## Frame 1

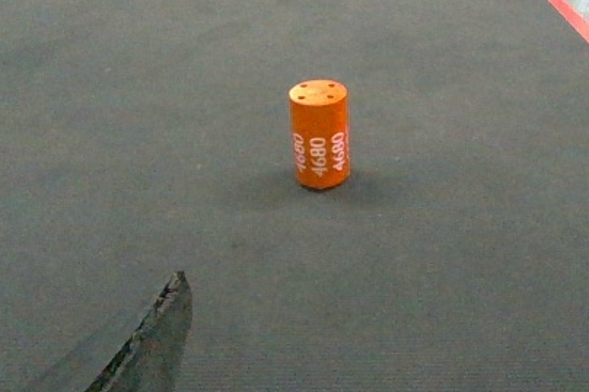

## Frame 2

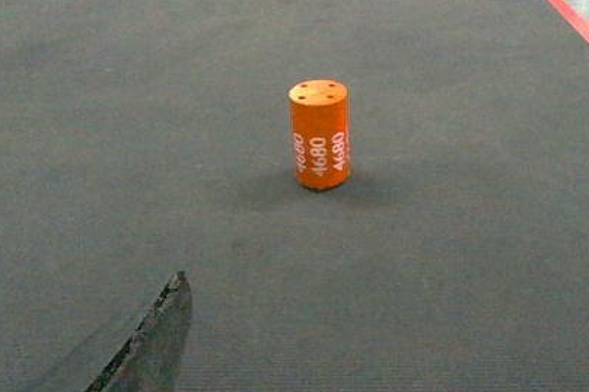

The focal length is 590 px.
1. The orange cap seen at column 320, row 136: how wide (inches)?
1.7 inches
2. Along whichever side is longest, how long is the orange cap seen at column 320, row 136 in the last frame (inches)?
3.4 inches
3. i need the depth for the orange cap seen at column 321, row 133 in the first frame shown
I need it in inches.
17.4 inches
